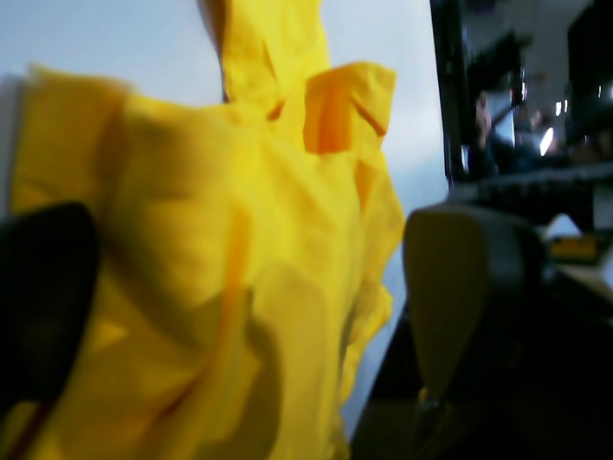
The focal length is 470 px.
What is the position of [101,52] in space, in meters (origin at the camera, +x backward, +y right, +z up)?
(-0.139, -0.062, 0.053)

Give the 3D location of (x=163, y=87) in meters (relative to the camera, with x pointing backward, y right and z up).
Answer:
(-0.165, -0.051, 0.050)

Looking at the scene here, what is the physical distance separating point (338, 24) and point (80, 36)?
0.27 m

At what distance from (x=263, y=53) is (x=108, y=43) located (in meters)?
0.10

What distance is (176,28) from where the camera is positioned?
0.573ft

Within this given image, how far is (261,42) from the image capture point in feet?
0.73

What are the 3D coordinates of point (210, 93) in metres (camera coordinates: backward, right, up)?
(-0.196, -0.040, 0.056)

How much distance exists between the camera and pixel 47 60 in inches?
4.77

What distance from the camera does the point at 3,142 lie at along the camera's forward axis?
0.354 feet

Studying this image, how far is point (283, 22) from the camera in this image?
0.824 feet

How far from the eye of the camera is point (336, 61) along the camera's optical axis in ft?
1.18

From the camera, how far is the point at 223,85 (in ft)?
0.68

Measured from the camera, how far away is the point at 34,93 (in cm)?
11.3

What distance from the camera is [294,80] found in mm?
258
